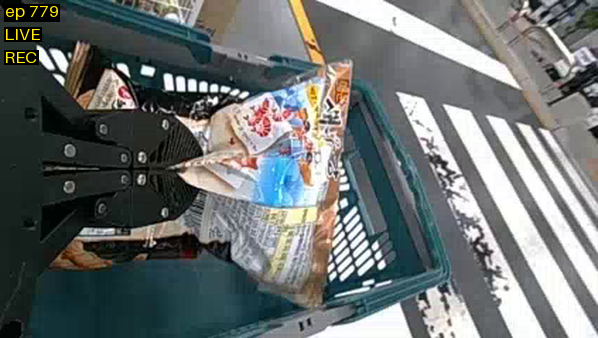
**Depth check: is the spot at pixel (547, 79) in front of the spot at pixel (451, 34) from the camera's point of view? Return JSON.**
{"answer": false}

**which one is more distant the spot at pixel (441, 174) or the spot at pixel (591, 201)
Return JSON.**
{"answer": "spot at pixel (591, 201)"}

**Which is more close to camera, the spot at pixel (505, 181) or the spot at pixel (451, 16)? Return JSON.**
{"answer": "spot at pixel (505, 181)"}

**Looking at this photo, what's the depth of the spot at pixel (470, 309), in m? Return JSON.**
{"answer_m": 1.72}

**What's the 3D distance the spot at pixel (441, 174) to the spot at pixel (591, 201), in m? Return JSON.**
{"answer_m": 3.71}

